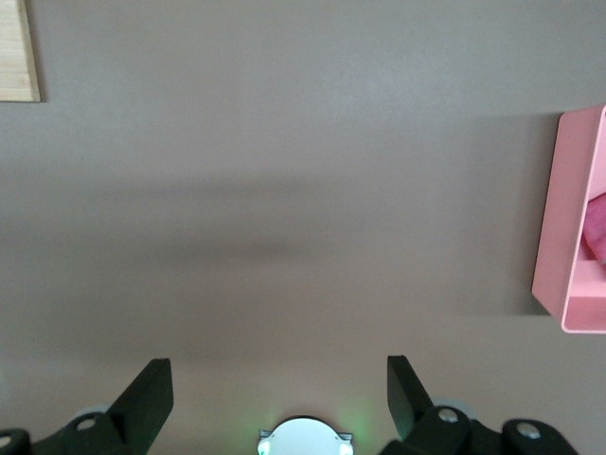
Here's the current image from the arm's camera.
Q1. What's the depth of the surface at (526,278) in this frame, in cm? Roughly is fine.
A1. 62 cm

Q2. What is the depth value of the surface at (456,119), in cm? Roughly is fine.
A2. 56 cm

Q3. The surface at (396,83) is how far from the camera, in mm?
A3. 547 mm

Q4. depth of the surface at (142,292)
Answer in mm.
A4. 664 mm

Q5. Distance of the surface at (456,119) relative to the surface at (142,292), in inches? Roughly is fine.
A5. 24 in

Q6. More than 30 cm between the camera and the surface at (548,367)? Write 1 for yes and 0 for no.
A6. 1

